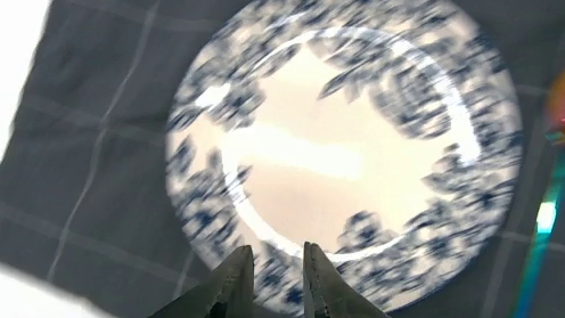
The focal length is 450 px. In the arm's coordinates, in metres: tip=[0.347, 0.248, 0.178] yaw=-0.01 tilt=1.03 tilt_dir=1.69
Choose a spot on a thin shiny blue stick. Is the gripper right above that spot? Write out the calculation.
Thin shiny blue stick: at (554, 195)
Going straight down, the gripper lands at: (333, 256)
Offset right in the picture: about 0.133 m
Offset up in the picture: about 0.033 m
Picture right, in the arm's axes = (cos(yaw), sin(yaw)) = (cos(-0.01), sin(-0.01)) = (1.000, -0.010)
Picture up, in the arm's axes = (-sin(yaw), cos(yaw)) = (0.010, 1.000)
Move = offset right * picture right + offset up * picture up = 0.133 * (1.000, -0.010) + 0.033 * (0.010, 1.000) = (0.133, 0.032) m
Target = tip + move = (0.347, 0.248) + (0.133, 0.032) = (0.480, 0.280) m
Length of the move = sqrt(0.133^2 + 0.032^2) = 0.137 m
Lined up (within 0.02 m)? 0.137 >= 0.02, so no
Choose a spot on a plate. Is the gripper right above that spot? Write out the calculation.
Plate: at (345, 117)
Going straight down, the gripper lands at: (333, 256)
Offset right in the picture: about 0.012 m
Offset up in the picture: about 0.087 m
Picture right, in the arm's axes = (cos(yaw), sin(yaw)) = (cos(-0.01), sin(-0.01)) = (1.000, -0.010)
Picture up, in the arm's axes = (-sin(yaw), cos(yaw)) = (0.010, 1.000)
Move = offset right * picture right + offset up * picture up = 0.012 * (1.000, -0.010) + 0.087 * (0.010, 1.000) = (0.013, 0.087) m
Target = tip + move = (0.347, 0.248) + (0.013, 0.087) = (0.360, 0.335) m
Length of the move = sqrt(0.013^2 + 0.087^2) = 0.088 m
Lined up (within 0.02 m)? 0.088 >= 0.02, so no
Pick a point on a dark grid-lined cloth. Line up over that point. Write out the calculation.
Dark grid-lined cloth: at (80, 215)
Going straight down, the gripper lands at: (333, 256)
Offset right in the picture: about -0.187 m
Offset up in the picture: about 0.031 m
Picture right, in the arm's axes = (cos(yaw), sin(yaw)) = (cos(-0.01), sin(-0.01)) = (1.000, -0.010)
Picture up, in the arm's axes = (-sin(yaw), cos(yaw)) = (0.010, 1.000)
Move = offset right * picture right + offset up * picture up = -0.187 * (1.000, -0.010) + 0.031 * (0.010, 1.000) = (-0.187, 0.033) m
Target = tip + move = (0.347, 0.248) + (-0.187, 0.033) = (0.160, 0.281) m
Length of the move = sqrt((-0.187)^2 + 0.033^2) = 0.190 m
Lined up already (within 0.02 m)? 0.190 >= 0.02, so no
